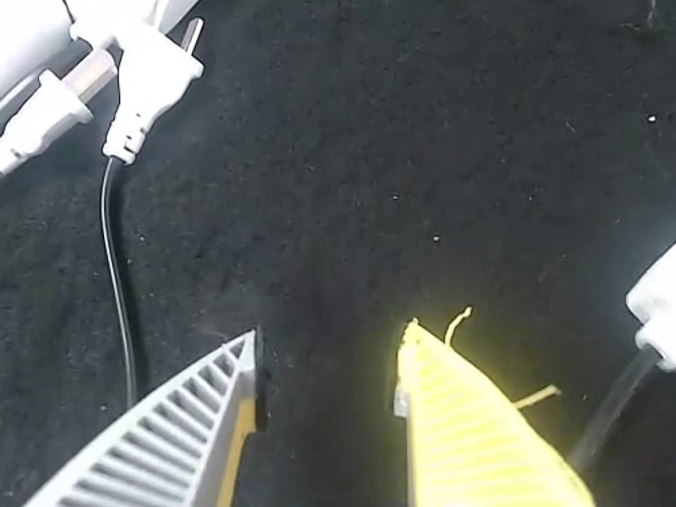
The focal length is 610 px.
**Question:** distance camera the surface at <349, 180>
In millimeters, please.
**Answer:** The camera is 184 mm from the surface at <349, 180>.

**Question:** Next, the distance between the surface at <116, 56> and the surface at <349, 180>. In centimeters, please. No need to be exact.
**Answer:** ~8 cm

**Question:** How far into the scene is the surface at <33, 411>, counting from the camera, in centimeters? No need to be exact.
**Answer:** The surface at <33, 411> sits about 15 cm away.

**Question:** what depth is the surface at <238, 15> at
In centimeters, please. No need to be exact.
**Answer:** I'd estimate 21 cm.

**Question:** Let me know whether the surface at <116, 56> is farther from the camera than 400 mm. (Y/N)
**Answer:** N

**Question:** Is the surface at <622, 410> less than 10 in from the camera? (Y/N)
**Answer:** Y

